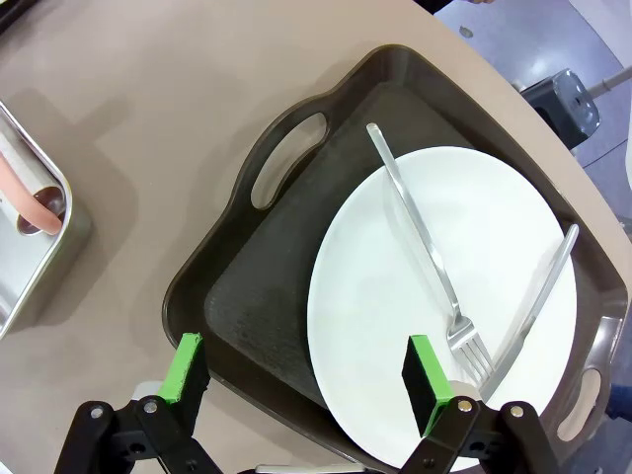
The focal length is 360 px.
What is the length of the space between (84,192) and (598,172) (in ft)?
6.416

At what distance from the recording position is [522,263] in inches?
10.81

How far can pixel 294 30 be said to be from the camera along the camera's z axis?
10.58 inches

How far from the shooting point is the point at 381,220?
9.75 inches

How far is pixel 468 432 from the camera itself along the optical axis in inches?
3.11

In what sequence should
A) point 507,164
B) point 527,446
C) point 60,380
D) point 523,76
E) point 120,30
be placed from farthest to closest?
point 523,76
point 507,164
point 120,30
point 60,380
point 527,446

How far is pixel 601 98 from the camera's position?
1.374 m

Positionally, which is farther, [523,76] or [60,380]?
[523,76]

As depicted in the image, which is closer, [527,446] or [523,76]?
[527,446]

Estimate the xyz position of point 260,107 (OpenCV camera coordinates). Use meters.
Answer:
(-0.043, -0.103, 0.255)

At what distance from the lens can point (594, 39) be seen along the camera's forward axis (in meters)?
1.532

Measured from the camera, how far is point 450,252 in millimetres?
265

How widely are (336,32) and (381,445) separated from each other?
33.6 centimetres

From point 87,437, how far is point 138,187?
0.645ft

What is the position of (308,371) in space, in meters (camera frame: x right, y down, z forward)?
(-0.006, 0.090, 0.240)

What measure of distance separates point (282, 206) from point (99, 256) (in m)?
0.137

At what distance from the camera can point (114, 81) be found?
23.3 centimetres

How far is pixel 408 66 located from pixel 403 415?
0.281 metres

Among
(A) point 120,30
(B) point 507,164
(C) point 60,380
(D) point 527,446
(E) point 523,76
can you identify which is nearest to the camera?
(D) point 527,446

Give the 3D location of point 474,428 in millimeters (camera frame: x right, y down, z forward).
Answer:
(43, 50, 82)

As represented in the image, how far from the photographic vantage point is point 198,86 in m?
0.247

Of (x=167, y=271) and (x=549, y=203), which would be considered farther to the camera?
(x=549, y=203)

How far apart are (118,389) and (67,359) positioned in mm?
45
